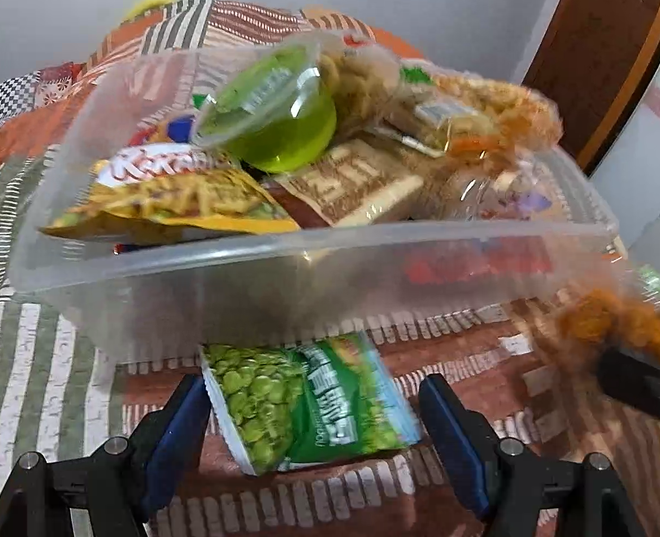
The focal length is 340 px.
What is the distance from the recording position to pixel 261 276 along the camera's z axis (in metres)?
0.088

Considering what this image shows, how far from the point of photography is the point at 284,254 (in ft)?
0.263

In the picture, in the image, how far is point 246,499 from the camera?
3.63 inches

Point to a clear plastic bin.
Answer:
[315, 265]

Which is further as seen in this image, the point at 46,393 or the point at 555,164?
the point at 555,164

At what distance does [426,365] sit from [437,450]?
2.08 inches

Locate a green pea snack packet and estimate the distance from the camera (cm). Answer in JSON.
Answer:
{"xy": [308, 401], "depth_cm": 10.3}

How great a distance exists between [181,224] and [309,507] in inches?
3.93

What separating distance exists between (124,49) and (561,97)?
2.158m

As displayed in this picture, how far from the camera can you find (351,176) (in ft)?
0.407

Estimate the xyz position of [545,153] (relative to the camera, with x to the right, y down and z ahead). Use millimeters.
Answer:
(227, -124, 285)

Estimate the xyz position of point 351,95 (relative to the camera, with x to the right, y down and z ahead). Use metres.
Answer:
(0.009, -0.068, 0.119)

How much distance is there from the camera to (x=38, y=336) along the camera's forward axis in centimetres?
11.3

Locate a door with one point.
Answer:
(603,47)

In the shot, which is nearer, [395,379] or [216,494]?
[216,494]

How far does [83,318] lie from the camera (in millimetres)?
83

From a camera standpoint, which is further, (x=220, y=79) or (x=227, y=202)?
(x=220, y=79)

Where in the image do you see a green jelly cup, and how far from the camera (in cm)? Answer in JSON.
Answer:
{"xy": [276, 113], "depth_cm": 9.7}

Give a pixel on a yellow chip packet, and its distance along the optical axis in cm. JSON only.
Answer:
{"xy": [173, 200], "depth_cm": 8.1}

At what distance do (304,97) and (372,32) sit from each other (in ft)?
2.106

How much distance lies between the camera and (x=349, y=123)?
13.0 centimetres

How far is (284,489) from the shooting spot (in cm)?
9.7
